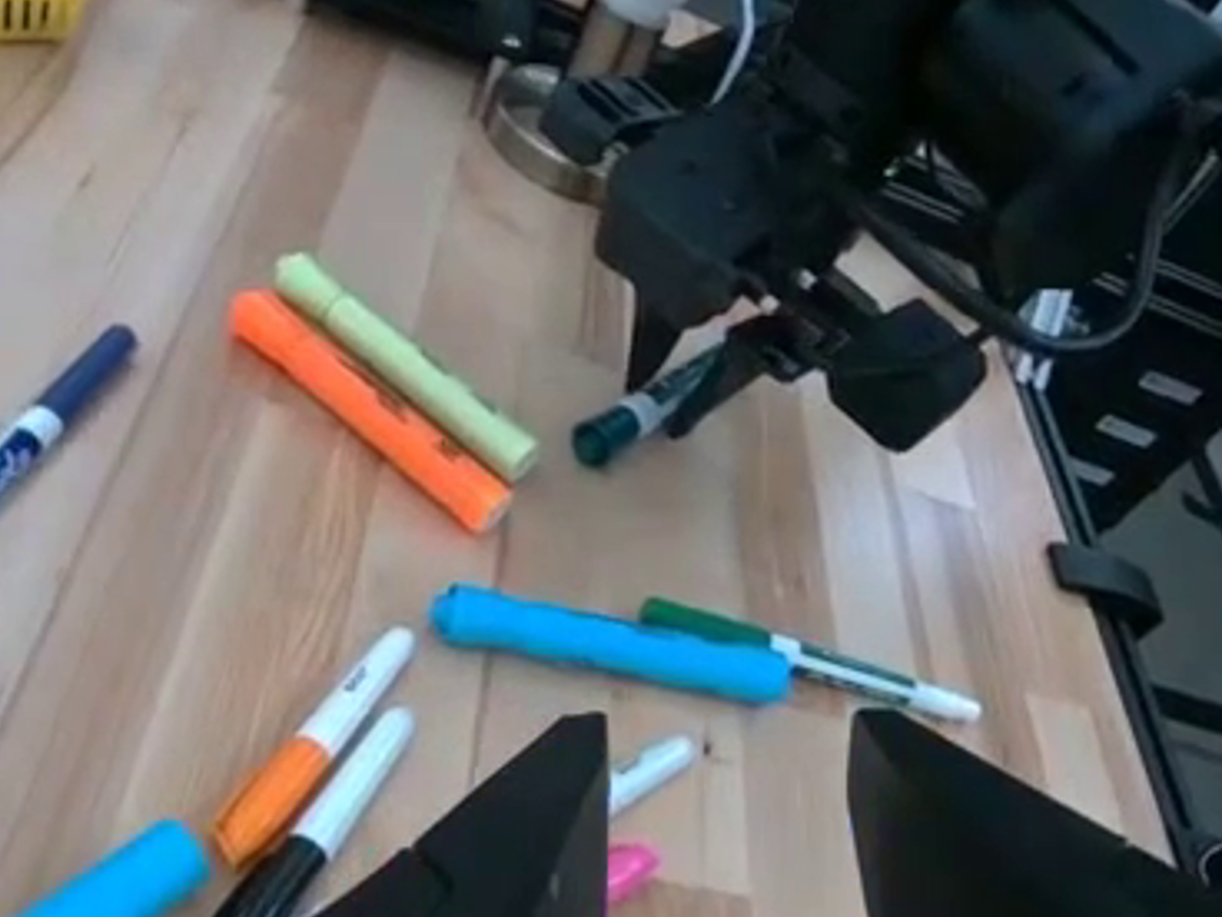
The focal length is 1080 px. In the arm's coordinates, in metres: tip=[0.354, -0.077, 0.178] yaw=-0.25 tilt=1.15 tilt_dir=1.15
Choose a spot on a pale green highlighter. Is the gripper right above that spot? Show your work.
Pale green highlighter: at (483, 430)
Going straight down, the gripper lands: below the image
Gap right in the image ≈ -0.013 m
Gap up in the image ≈ 0.240 m
Image right, in the arm's axes = (cos(yaw), sin(yaw)) = (cos(-0.25), sin(-0.25)) = (0.969, -0.247)
Image up, in the arm's axes = (-sin(yaw), cos(yaw)) = (0.247, 0.969)
Move = gap right × image right + gap up × image up = -0.013 × (0.969, -0.247) + 0.240 × (0.247, 0.969) = (0.047, 0.236) m
New position = tip + move = (0.354, -0.077) + (0.047, 0.236) = (0.401, 0.159) m
Length of the move = √(0.047² + 0.236²) = 0.241 m
Lined up (within 0.02 m)? 0.241 ≥ 0.02, so no
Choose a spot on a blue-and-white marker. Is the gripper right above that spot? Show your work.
Blue-and-white marker: at (4, 466)
Going straight down, the gripper lands: below the image
Gap right in the image ≈ -0.145 m
Gap up in the image ≈ 0.175 m
Image right, in the arm's axes = (cos(yaw), sin(yaw)) = (cos(-0.25), sin(-0.25)) = (0.969, -0.247)
Image up, in the arm's axes = (-sin(yaw), cos(yaw)) = (0.247, 0.969)
Move = gap right × image right + gap up × image up = -0.145 × (0.969, -0.247) + 0.175 × (0.247, 0.969) = (-0.097, 0.205) m
New position = tip + move = (0.354, -0.077) + (-0.097, 0.205) = (0.257, 0.128) m
Length of the move = √((-0.097)² + 0.205²) = 0.227 m
Lined up (within 0.02 m)? 0.227 ≥ 0.02, so no
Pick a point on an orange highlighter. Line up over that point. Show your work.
Orange highlighter: at (270, 323)
Going straight down, the gripper lands: below the image
Gap right in the image ≈ -0.092 m
Gap up in the image ≈ 0.262 m
Image right, in the arm's axes = (cos(yaw), sin(yaw)) = (cos(-0.25), sin(-0.25)) = (0.969, -0.247)
Image up, in the arm's axes = (-sin(yaw), cos(yaw)) = (0.247, 0.969)
Move = gap right × image right + gap up × image up = -0.092 × (0.969, -0.247) + 0.262 × (0.247, 0.969) = (-0.024, 0.277) m
New position = tip + move = (0.354, -0.077) + (-0.024, 0.277) = (0.330, 0.200) m
Length of the move = √((-0.024)² + 0.277²) = 0.278 m
Lined up before moving (within 0.02 m)? 0.278 ≥ 0.02, so no
